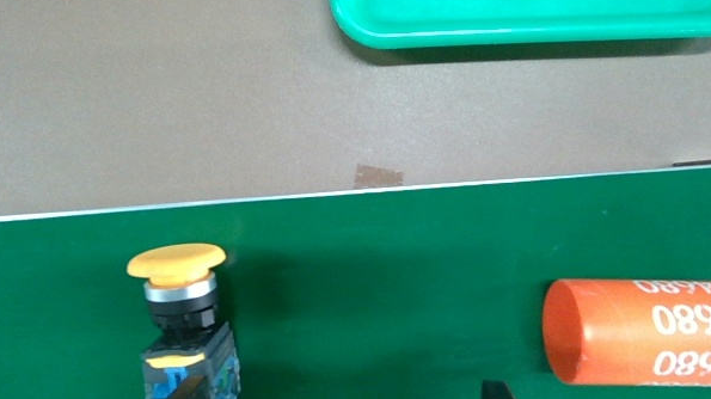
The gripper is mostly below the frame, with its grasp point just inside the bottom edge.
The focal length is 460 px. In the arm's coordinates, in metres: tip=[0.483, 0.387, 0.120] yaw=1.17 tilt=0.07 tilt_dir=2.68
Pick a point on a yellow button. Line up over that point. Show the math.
Yellow button: at (181, 317)
Going straight down, the gripper lands at: (356, 342)
Offset right in the picture ≈ -0.070 m
Offset up in the picture ≈ 0.020 m
Picture right, in the arm's axes = (cos(yaw), sin(yaw)) = (cos(1.17), sin(1.17)) = (0.390, 0.921)
Picture up, in the arm's axes = (-sin(yaw), cos(yaw)) = (-0.921, 0.390)
Move = offset right * picture right + offset up * picture up = -0.070 * (0.390, 0.921) + 0.020 * (-0.921, 0.390) = (-0.046, -0.057) m
New position = tip + move = (0.483, 0.387) + (-0.046, -0.057) = (0.437, 0.330) m
Length of the move = sqrt((-0.046)^2 + (-0.057)^2) = 0.073 m
Lined up already (within 0.02 m)? 0.073 >= 0.02, so no
